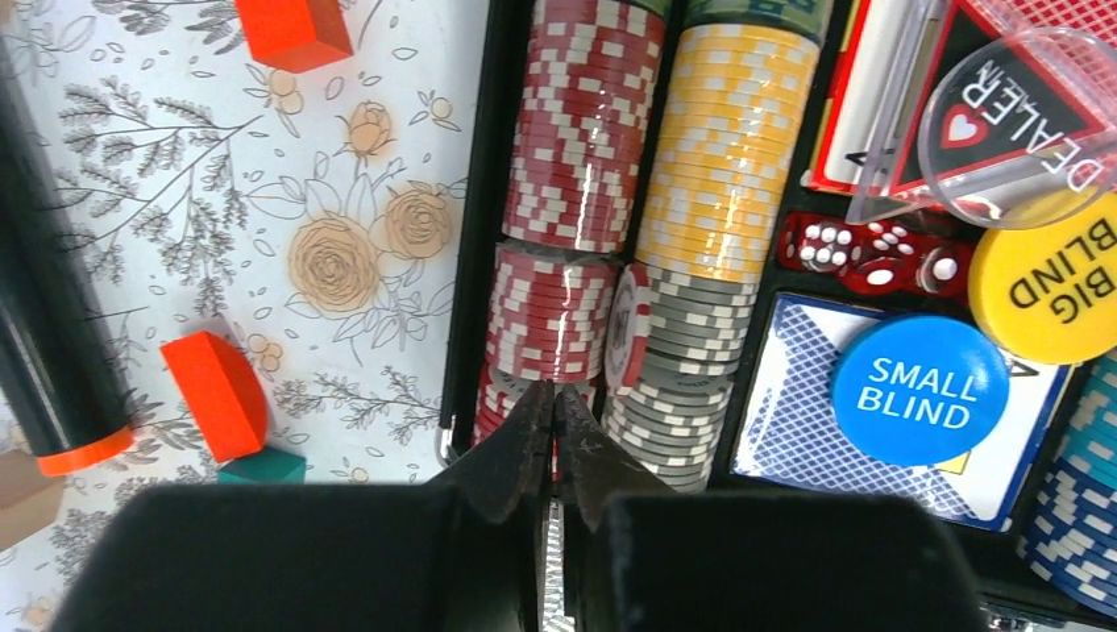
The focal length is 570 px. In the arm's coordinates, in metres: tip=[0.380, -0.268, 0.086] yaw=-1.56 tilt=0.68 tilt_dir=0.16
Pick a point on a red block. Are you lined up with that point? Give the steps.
Red block: at (297, 33)
Going straight down, the gripper lands at: (564, 365)
Error right in the image ~ -0.092 m
Error up in the image ~ 0.104 m
Image right, in the arm's axes = (cos(yaw), sin(yaw)) = (cos(-1.56), sin(-1.56)) = (0.011, -1.000)
Image up, in the arm's axes = (-sin(yaw), cos(yaw)) = (1.000, 0.011)
Move = error right * image right + error up * image up = -0.092 * (0.011, -1.000) + 0.104 * (1.000, 0.011) = (0.103, 0.093) m
Target = tip + move = (0.380, -0.268) + (0.103, 0.093) = (0.483, -0.175) m
Length of the move = sqrt(0.103**2 + 0.093**2) = 0.139 m
Lined up (within 0.02 m)? 0.139 >= 0.02, so no
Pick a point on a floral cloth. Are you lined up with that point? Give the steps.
Floral cloth: at (261, 184)
Going straight down, the gripper lands at: (564, 365)
Error right in the image ~ -0.128 m
Error up in the image ~ 0.056 m
Image right, in the arm's axes = (cos(yaw), sin(yaw)) = (cos(-1.56), sin(-1.56)) = (0.011, -1.000)
Image up, in the arm's axes = (-sin(yaw), cos(yaw)) = (1.000, 0.011)
Move = error right * image right + error up * image up = -0.128 * (0.011, -1.000) + 0.056 * (1.000, 0.011) = (0.055, 0.129) m
Target = tip + move = (0.380, -0.268) + (0.055, 0.129) = (0.435, -0.139) m
Length of the move = sqrt(0.055**2 + 0.129**2) = 0.140 m
Lined up (within 0.02 m)? 0.140 >= 0.02, so no
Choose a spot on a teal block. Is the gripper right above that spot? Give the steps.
Teal block: at (273, 466)
Going straight down, the gripper lands at: (564, 365)
Error right in the image ~ -0.131 m
Error up in the image ~ -0.062 m
Image right, in the arm's axes = (cos(yaw), sin(yaw)) = (cos(-1.56), sin(-1.56)) = (0.011, -1.000)
Image up, in the arm's axes = (-sin(yaw), cos(yaw)) = (1.000, 0.011)
Move = error right * image right + error up * image up = -0.131 * (0.011, -1.000) + (-0.062) * (1.000, 0.011) = (-0.063, 0.130) m
Target = tip + move = (0.380, -0.268) + (-0.063, 0.130) = (0.317, -0.138) m
Length of the move = sqrt((-0.063)**2 + 0.130**2) = 0.144 m
Lined up (within 0.02 m)? 0.144 >= 0.02, so no
